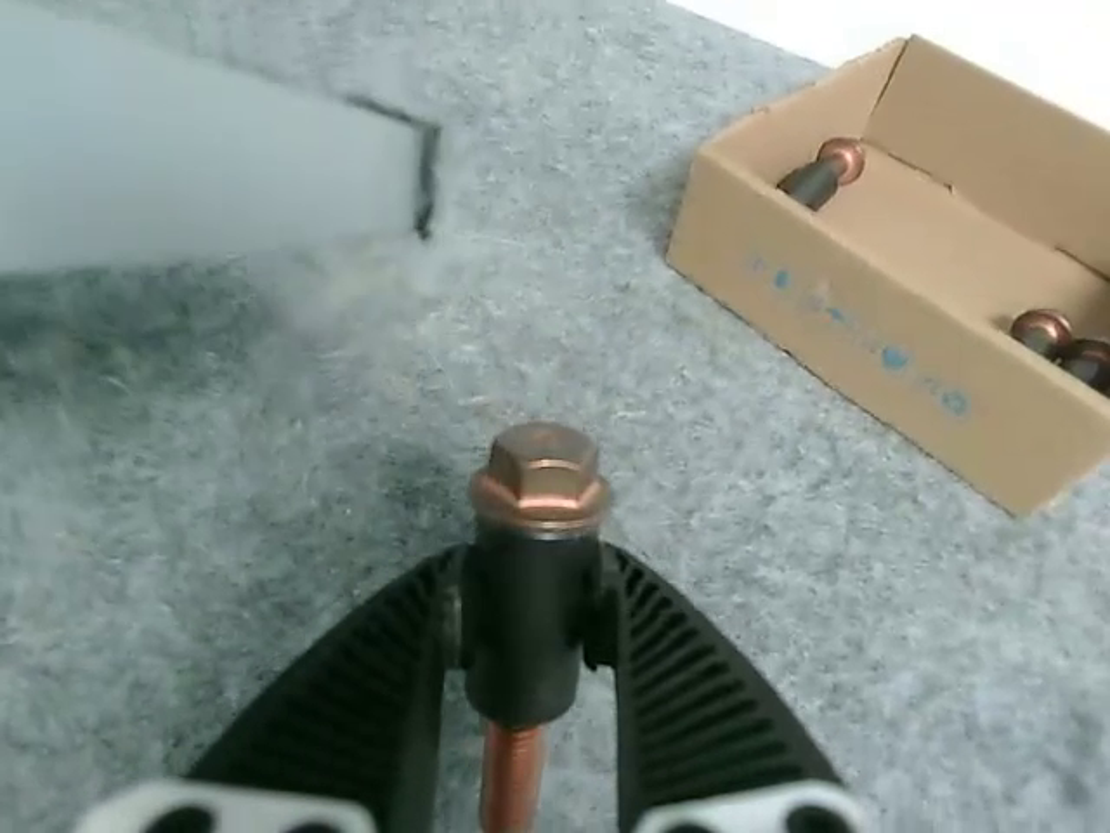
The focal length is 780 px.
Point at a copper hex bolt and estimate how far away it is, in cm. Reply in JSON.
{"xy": [1043, 330], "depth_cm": 27.5}
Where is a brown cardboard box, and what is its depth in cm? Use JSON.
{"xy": [973, 221], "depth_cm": 33.8}
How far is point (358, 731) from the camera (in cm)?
8.4
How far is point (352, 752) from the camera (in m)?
0.08
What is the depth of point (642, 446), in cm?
23.8
